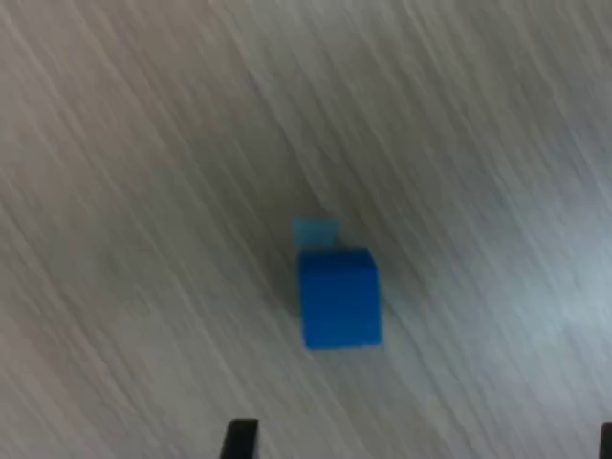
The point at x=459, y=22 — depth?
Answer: 194 millimetres
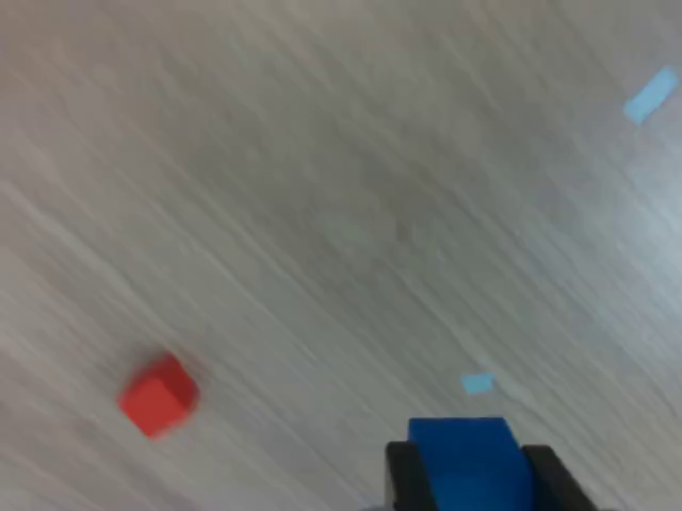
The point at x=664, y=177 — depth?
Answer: 293 millimetres
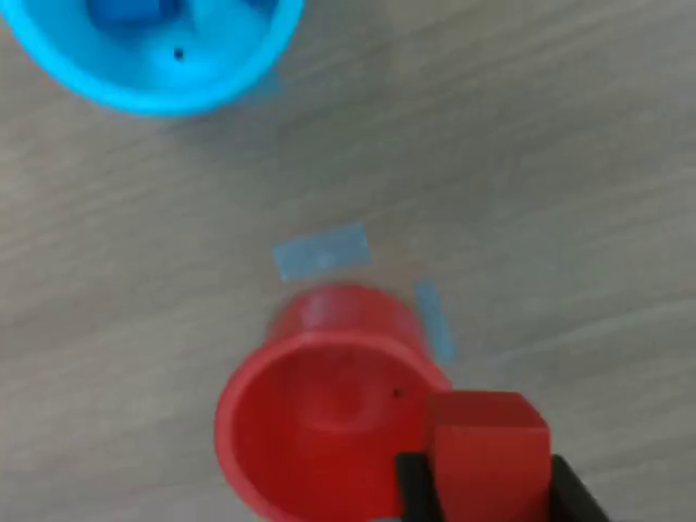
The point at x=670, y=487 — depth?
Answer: 341 millimetres
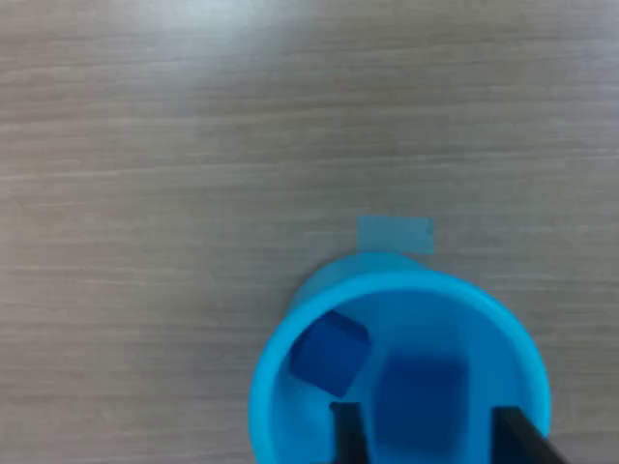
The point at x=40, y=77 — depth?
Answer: 249 millimetres
